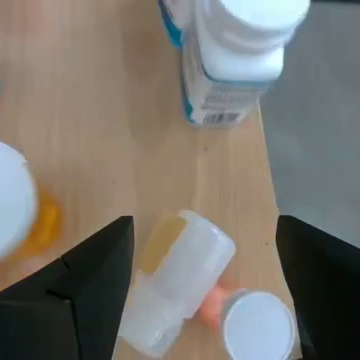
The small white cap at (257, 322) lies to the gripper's right.
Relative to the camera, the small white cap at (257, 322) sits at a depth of 12 centimetres.
